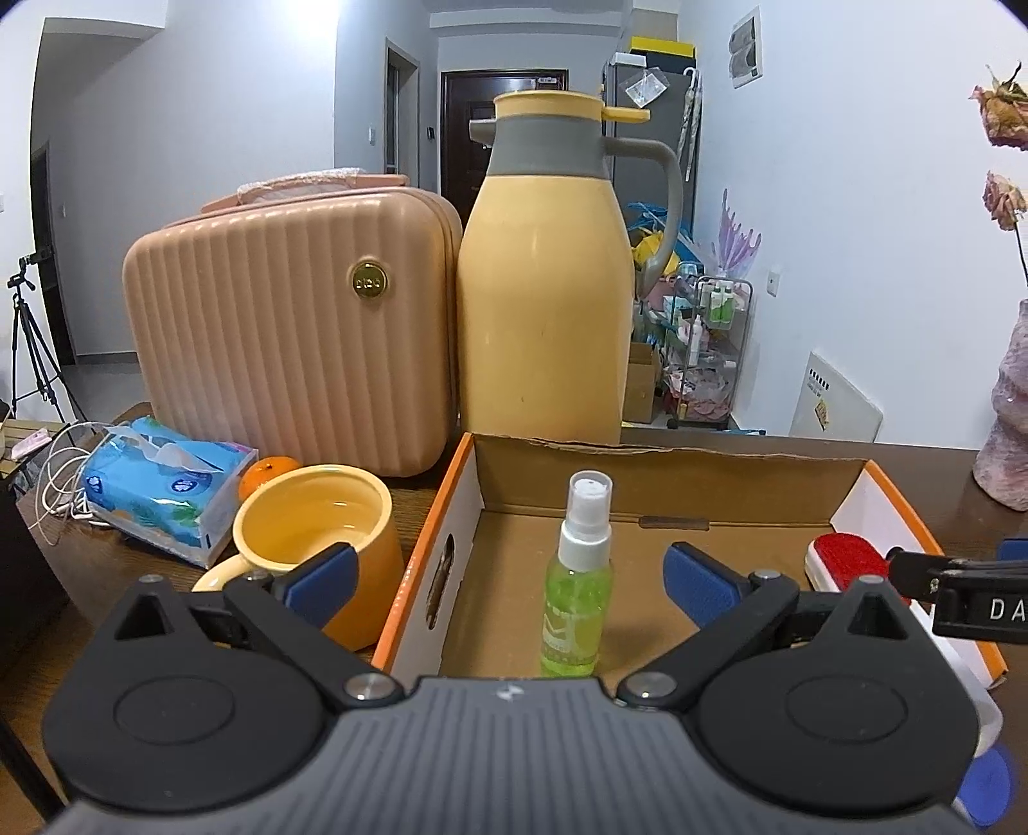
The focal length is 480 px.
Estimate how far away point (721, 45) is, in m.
1.666
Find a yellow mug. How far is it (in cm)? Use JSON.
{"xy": [322, 527], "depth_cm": 29.2}
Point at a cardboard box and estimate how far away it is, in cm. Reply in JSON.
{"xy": [669, 460], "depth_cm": 33.6}
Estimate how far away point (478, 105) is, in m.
3.672
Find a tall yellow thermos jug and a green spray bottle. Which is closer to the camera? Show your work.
Tall yellow thermos jug: pixel (547, 309), depth ≈ 32.0 cm
Green spray bottle: pixel (579, 598), depth ≈ 20.5 cm
Depths: 20.5 < 32.0
Closer: green spray bottle
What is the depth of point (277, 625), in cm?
7.3
